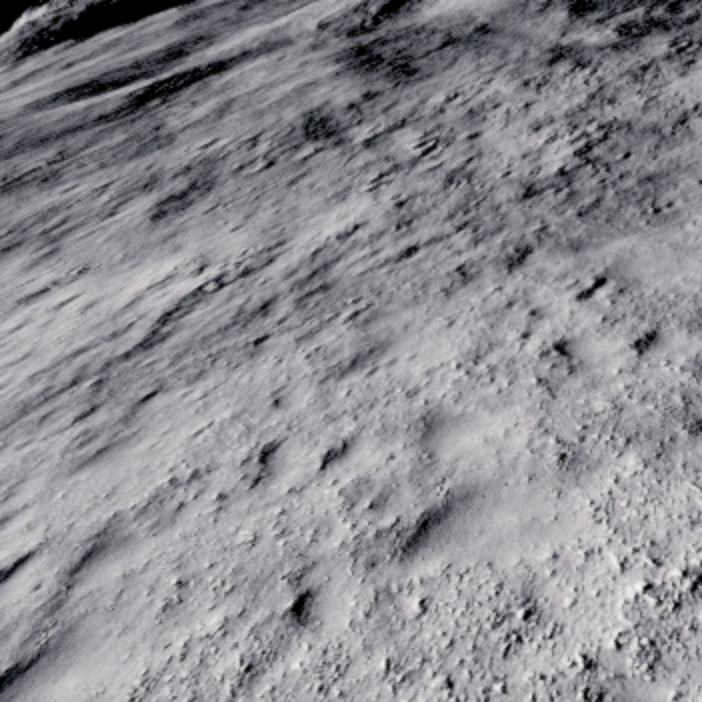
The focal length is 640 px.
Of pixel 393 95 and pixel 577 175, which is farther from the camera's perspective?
pixel 393 95

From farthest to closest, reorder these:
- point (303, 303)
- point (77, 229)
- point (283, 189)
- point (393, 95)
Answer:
point (393, 95), point (77, 229), point (283, 189), point (303, 303)

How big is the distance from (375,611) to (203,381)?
6675 mm

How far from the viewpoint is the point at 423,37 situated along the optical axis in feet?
136

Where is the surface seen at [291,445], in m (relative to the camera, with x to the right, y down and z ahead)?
(-0.76, 1.20, 8.32)

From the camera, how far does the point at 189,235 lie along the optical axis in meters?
21.4

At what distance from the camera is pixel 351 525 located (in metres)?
6.52

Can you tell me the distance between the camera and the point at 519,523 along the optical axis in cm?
581

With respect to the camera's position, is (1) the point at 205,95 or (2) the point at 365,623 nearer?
(2) the point at 365,623

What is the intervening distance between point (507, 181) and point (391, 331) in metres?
8.15

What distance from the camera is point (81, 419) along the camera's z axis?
37.3 ft

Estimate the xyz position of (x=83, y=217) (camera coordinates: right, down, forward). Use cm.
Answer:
(-1183, -597, 2837)

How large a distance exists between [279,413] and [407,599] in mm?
4284

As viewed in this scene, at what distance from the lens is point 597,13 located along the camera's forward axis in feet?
113

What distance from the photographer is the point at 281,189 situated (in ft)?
75.4

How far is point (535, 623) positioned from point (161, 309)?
12.9 meters

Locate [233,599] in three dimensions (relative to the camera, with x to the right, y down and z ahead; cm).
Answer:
(-109, 229, 608)

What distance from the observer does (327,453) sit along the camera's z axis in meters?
7.88

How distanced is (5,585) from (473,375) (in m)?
6.10

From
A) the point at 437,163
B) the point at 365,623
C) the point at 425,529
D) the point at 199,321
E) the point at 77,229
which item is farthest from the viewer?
the point at 77,229

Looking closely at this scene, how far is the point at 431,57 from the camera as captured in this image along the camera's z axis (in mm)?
35854

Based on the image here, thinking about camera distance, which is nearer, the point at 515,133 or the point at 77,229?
the point at 515,133

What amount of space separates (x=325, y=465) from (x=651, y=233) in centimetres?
776
